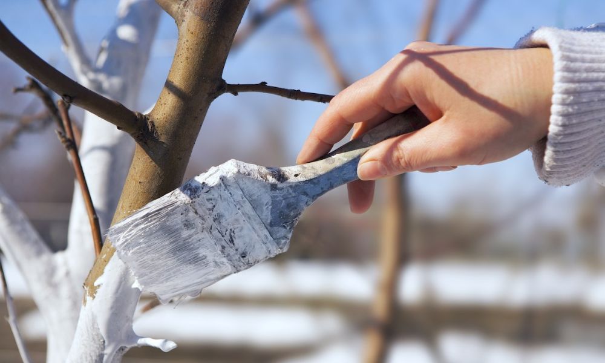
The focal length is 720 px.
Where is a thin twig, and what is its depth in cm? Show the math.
Pixel: (80, 175)
Edges: (59, 100), (100, 251)
Span in the image = √((100 − 59)² + (251 − 100)²) = 156 px
Real span ≈ 10.3 cm
Depth = focal length × real span / span in the image = 720 × 10.3 / 156 = 47.5 cm
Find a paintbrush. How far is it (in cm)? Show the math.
Pixel: (235, 216)
Edges: (129, 267), (426, 119)
Span in the image = √((426 − 129)² + (267 − 119)²) = 332 px
Real span ≈ 17.8 cm
Depth = focal length × real span / span in the image = 720 × 17.8 / 332 = 38.6 cm
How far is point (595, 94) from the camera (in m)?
0.380
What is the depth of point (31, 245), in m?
0.613
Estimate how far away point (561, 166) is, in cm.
40.0
